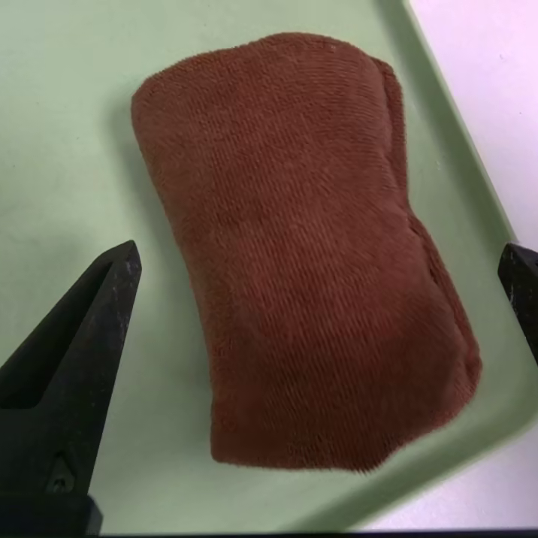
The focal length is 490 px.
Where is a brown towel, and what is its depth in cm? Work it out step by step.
Position in the image: (343, 352)
Endpoints: (258, 40), (361, 470)
Size in the image = √((361 - 258)² + (470 - 40)²) = 442 px
Real size ≈ 12.2 cm
Distance = focal length · real size / size in the image = 490 · 12.2 / 442 = 13.5 cm
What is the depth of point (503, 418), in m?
0.195
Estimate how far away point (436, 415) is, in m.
0.133
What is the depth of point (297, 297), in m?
0.125
